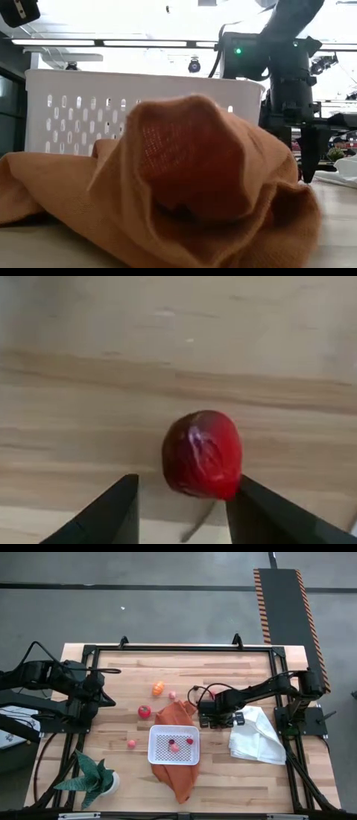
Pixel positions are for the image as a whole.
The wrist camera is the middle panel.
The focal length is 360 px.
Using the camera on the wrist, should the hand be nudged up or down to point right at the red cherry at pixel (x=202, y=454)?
Up.
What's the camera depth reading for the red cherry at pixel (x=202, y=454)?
Around 3.7 inches.
